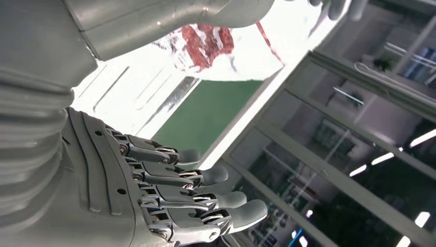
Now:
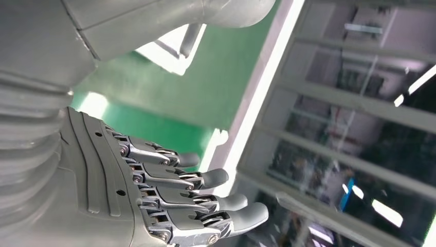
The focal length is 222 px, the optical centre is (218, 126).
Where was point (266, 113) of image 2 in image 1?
[237, 150]
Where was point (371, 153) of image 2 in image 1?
[319, 217]
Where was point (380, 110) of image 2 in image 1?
[338, 179]
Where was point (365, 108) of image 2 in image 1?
[326, 174]
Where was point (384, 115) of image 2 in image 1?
[340, 185]
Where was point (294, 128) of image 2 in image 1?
[258, 170]
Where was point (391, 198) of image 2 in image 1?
out of view
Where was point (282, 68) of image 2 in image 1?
[264, 112]
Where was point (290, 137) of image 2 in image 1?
[253, 179]
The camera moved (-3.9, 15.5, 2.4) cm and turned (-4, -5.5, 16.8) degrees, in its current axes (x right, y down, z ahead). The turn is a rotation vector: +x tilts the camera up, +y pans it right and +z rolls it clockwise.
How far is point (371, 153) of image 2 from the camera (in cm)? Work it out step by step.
In image 1: (319, 217)
Lens distortion: small
Corrected for the turn = (319, 217) rotated by (4, 5.5, -16.8) degrees = (364, 167)
Shift in y = 167 − 153 = 14 px
Pixels from centre = 167 − 126 = 41 px
Depth = (focal length × move down − pixels from centre × move ahead) ÷ shift = (222 × 15.5 − 41 × 2.4) ÷ 14 = (3441 − 98.4) ÷ 14 = 3342.6 ÷ 14 = 238.8 cm
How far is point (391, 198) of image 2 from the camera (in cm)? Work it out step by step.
In image 1: out of view, so can't triangulate
Depth by eye ≈ 221.6 cm
